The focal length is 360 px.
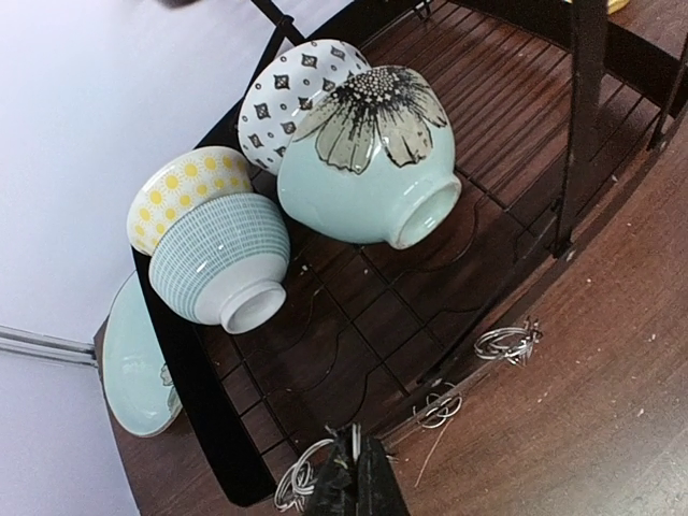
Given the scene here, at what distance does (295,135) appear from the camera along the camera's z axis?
170 mm

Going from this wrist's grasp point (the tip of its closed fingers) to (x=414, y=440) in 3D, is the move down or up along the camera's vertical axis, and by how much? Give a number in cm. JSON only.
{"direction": "down", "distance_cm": 6.3}

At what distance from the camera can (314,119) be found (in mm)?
165

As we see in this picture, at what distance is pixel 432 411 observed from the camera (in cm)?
22.2

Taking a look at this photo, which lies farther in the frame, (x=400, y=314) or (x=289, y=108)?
(x=400, y=314)

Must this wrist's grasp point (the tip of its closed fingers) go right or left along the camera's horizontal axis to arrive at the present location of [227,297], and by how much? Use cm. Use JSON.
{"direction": "left", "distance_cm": 8.3}

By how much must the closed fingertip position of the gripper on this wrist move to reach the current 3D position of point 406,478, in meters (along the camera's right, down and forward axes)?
(0.035, 0.091, 0.124)

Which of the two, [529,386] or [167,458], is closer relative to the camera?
[529,386]

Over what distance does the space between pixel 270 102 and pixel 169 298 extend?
145mm

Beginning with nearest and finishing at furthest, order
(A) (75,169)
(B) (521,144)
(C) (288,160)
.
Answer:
(C) (288,160) < (B) (521,144) < (A) (75,169)

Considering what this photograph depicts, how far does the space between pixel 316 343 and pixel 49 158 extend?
1.041 feet

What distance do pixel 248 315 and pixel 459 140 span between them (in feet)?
0.679

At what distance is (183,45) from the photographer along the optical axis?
0.261 metres

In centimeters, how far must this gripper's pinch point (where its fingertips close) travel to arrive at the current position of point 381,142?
13.3

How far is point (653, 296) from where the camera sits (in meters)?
0.178

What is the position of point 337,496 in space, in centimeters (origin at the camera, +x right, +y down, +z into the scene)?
(-0.4, 4.7, 6.4)

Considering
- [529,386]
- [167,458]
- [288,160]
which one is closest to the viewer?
[288,160]

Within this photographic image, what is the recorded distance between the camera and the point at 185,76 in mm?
285

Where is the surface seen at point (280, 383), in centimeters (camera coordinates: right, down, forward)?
(-5.7, 8.8, 26.6)

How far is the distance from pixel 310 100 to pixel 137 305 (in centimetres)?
32.3

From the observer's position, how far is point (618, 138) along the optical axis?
0.684 feet

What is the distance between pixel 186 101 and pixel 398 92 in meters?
0.245

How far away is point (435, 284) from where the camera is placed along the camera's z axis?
0.246 m

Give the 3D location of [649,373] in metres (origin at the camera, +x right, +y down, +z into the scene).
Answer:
(0.184, 0.065, 0.167)

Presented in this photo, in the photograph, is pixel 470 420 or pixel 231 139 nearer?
pixel 470 420

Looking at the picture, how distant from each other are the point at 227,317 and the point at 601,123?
307 mm

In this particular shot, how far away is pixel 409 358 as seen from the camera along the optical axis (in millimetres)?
240
